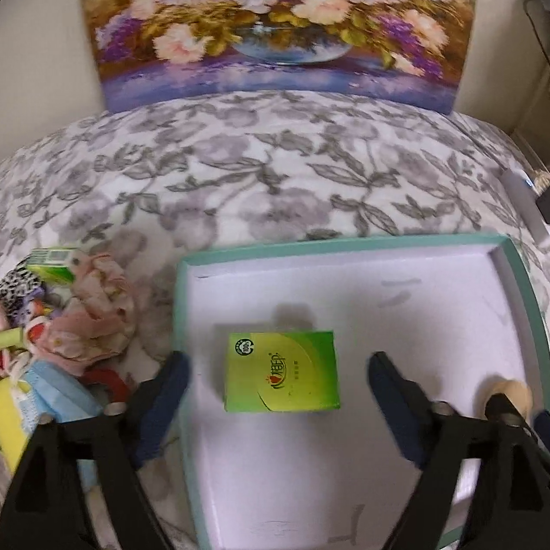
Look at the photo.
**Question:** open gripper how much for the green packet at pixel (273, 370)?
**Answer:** To fit around the green packet at pixel (273, 370), the fingers should spread 62 mm.

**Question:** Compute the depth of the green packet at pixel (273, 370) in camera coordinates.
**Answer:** The camera sees the green packet at pixel (273, 370) at a depth of 142 mm.

